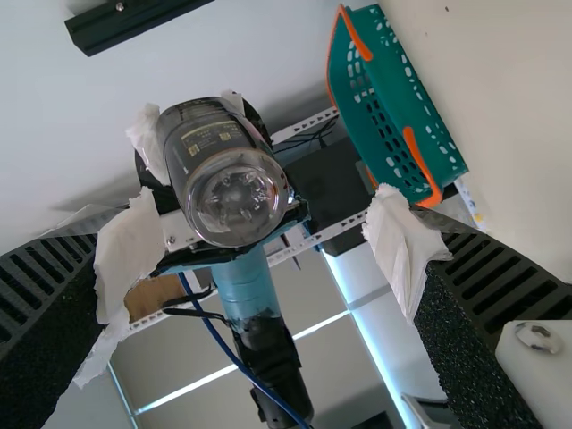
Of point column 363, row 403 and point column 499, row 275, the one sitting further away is point column 363, row 403.
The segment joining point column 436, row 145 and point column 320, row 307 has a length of 202 centimeters.
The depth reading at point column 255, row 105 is 112 centimeters.
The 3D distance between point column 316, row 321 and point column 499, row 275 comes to 247 centimeters.
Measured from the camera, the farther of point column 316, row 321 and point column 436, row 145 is point column 316, row 321.
